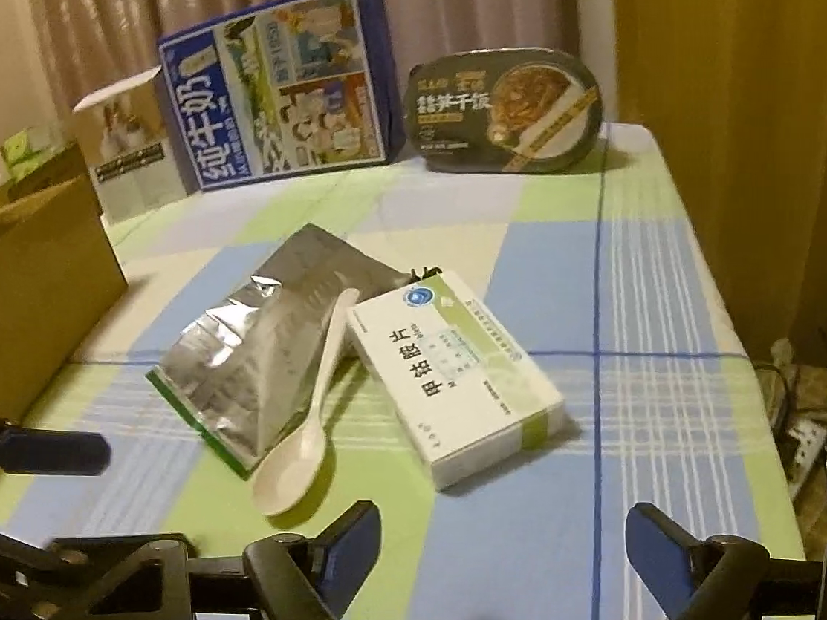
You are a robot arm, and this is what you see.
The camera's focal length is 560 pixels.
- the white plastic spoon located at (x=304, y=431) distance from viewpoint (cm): 29.2
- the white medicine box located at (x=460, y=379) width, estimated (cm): 7.1
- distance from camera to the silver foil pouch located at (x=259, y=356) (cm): 28.9
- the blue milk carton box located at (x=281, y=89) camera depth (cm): 54.2
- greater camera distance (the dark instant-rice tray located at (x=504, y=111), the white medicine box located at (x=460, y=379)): dark instant-rice tray
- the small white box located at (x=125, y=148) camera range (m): 0.561
